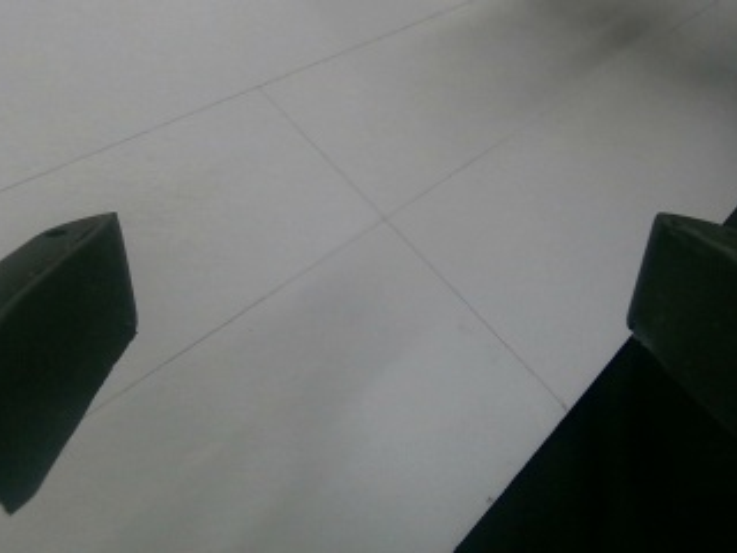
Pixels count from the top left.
Q: Which lies at a shorter distance from the camera: pixel (155, 157) or pixel (461, 49)? Tell me briefly.
A: Of pixel (155, 157) and pixel (461, 49), nearest the camera position is pixel (155, 157).
Q: Which lies at a shorter distance from the camera: pixel (535, 259) or pixel (298, 459)? Tell me briefly.
A: Of pixel (535, 259) and pixel (298, 459), nearest the camera position is pixel (298, 459).
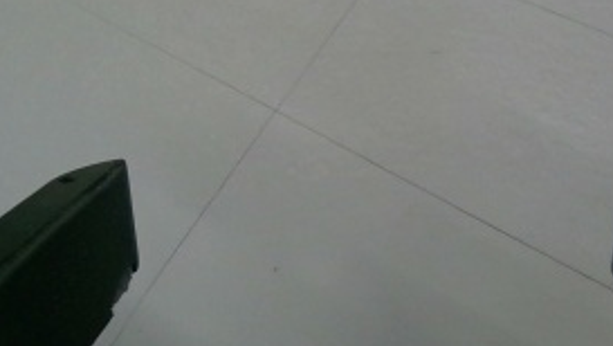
Q: Which lies at a shorter distance from the camera: pixel (7, 28) or pixel (589, 308)? Tell me briefly.
A: Of pixel (7, 28) and pixel (589, 308), nearest the camera position is pixel (589, 308).
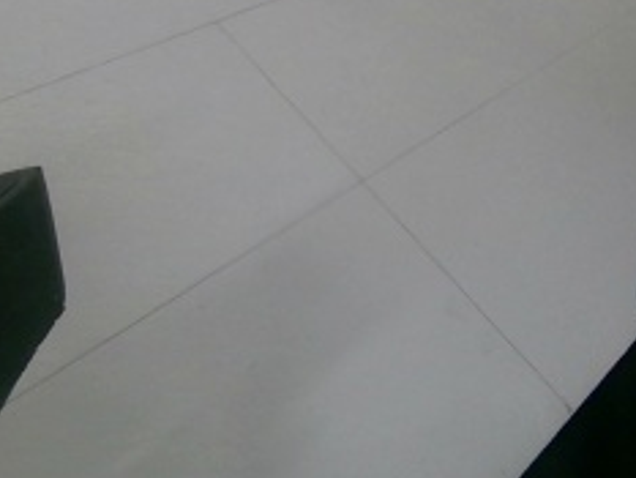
Q: Which lies at a shorter distance from the camera: pixel (85, 252) or pixel (563, 151)? Tell me briefly.
A: Of pixel (85, 252) and pixel (563, 151), nearest the camera position is pixel (85, 252).
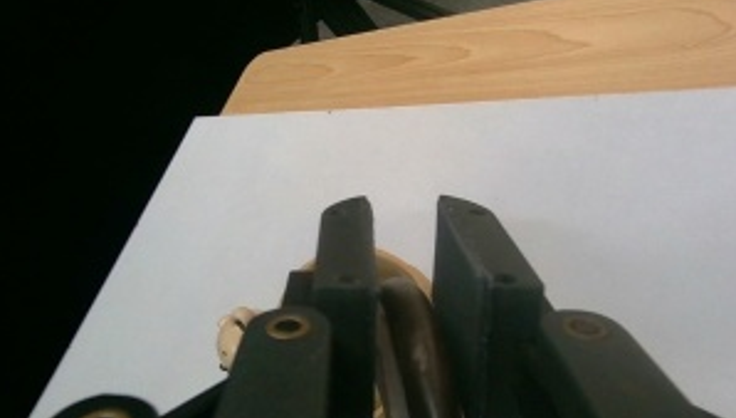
Q: Which lies at a shorter distance from the camera: pixel (658, 25) or pixel (97, 206)? Tell me briefly.
A: Of pixel (658, 25) and pixel (97, 206), nearest the camera position is pixel (658, 25).
